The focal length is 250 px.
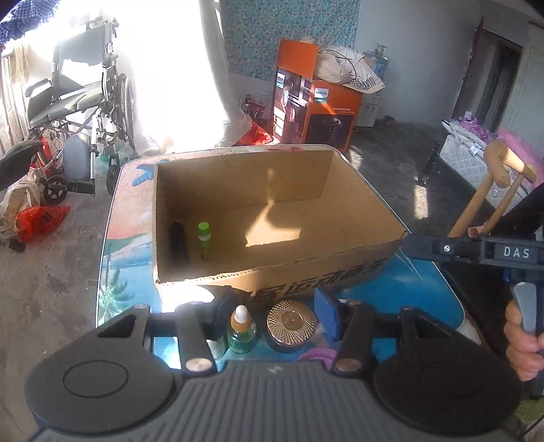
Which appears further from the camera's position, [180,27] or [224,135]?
[224,135]

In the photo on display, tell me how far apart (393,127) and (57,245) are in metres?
3.15

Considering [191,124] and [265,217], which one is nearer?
[265,217]

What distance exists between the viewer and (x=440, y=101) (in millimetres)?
2602

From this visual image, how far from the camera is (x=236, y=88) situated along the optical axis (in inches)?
71.08

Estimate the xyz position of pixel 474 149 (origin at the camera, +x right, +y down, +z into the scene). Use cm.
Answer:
(121.8, -50.3, 112.5)

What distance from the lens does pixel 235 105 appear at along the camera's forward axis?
1.29 m

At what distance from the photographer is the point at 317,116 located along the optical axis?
1.44m

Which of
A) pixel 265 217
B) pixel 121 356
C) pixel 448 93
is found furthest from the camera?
pixel 448 93

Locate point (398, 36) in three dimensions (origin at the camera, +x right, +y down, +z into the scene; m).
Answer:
(1.283, -2.014, 1.784)

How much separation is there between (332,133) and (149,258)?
5.016ft

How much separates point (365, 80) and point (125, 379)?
1.75 metres

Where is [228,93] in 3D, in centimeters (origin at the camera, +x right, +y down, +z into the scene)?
(-23.6, -72.2, 117.1)

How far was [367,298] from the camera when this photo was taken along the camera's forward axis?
0.37m

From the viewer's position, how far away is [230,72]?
5.564 feet

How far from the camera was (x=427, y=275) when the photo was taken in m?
0.41

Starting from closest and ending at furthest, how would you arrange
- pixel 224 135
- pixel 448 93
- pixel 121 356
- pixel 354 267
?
1. pixel 121 356
2. pixel 354 267
3. pixel 224 135
4. pixel 448 93

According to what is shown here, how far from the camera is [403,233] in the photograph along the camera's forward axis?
314 millimetres

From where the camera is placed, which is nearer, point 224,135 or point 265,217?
point 265,217

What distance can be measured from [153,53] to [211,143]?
1.976 ft

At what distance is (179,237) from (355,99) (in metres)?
1.52

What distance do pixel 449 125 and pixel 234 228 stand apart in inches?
63.42

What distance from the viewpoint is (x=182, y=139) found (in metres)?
1.26
